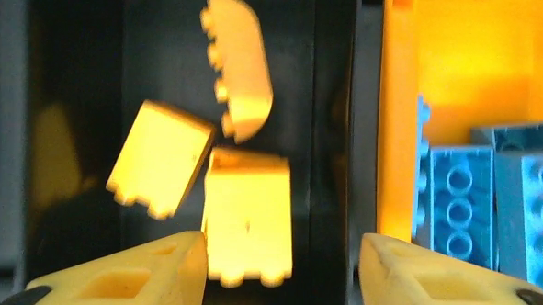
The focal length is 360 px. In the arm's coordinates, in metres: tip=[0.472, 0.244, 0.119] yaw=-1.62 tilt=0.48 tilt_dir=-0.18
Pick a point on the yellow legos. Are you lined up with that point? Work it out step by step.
Yellow legos: pixel (247, 213)
Where the gripper would land: (276, 212)
Error right in the picture ≈ -0.011 m
Error up in the picture ≈ -0.001 m
Picture right, in the arm's axes = (cos(yaw), sin(yaw)) = (cos(-1.62), sin(-1.62)) = (-0.049, -0.999)
Picture up, in the arm's axes = (-sin(yaw), cos(yaw)) = (0.999, -0.049)
Move = error right × picture right + error up × picture up = -0.011 × (-0.049, -0.999) + (-0.001) × (0.999, -0.049) = (0.000, 0.011) m
Goal = tip + move = (0.472, 0.244) + (0.000, 0.011) = (0.472, 0.255) m
Distance to move = √(0.000² + 0.011²) = 0.011 m
Lined up (within 0.02 m)? 0.011 < 0.02, so yes
